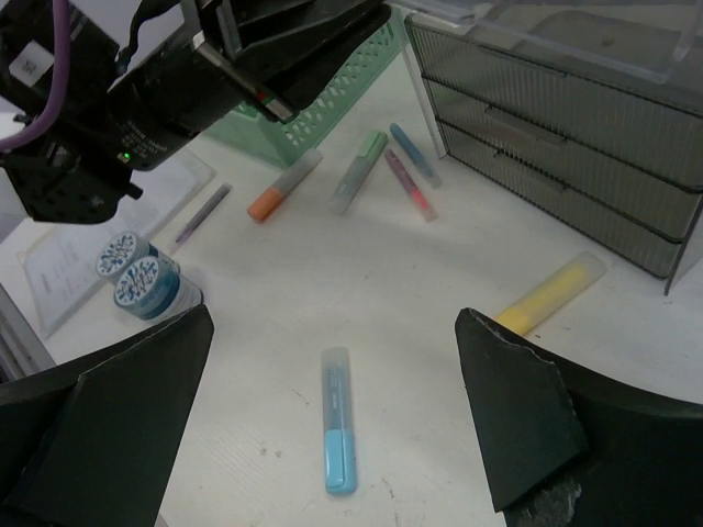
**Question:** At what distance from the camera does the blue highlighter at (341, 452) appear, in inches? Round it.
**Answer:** 13 in

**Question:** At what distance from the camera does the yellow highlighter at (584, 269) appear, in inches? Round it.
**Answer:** 13 in

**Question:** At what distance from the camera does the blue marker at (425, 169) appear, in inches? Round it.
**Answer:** 18 in

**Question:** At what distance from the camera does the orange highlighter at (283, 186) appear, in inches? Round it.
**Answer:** 21 in

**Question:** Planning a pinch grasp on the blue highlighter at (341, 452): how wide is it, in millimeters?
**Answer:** 22 mm

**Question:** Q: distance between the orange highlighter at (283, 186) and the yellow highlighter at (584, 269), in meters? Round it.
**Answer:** 0.35 m

